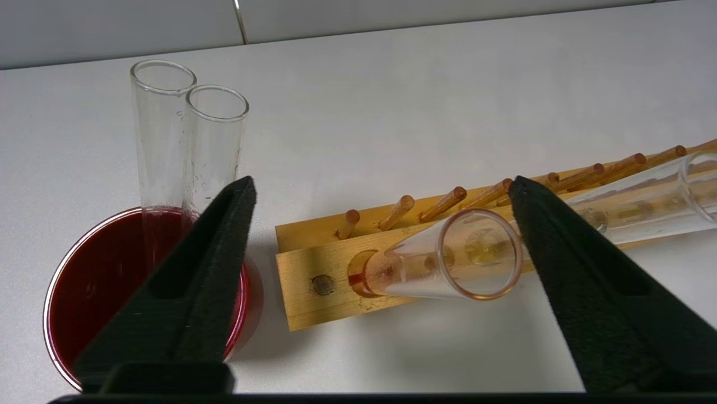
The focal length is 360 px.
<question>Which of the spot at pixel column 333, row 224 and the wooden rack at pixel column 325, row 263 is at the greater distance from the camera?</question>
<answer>The spot at pixel column 333, row 224</answer>
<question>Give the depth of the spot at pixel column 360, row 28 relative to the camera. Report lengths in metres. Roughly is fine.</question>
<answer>0.31 metres</answer>
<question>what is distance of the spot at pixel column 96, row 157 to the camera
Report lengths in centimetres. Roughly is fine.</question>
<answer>26 centimetres</answer>
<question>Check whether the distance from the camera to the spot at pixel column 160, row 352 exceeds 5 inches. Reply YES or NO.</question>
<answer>NO</answer>
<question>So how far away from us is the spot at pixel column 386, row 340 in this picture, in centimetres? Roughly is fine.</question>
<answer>24 centimetres</answer>
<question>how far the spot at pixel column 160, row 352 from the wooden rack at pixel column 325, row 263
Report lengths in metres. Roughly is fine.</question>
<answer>0.10 metres</answer>
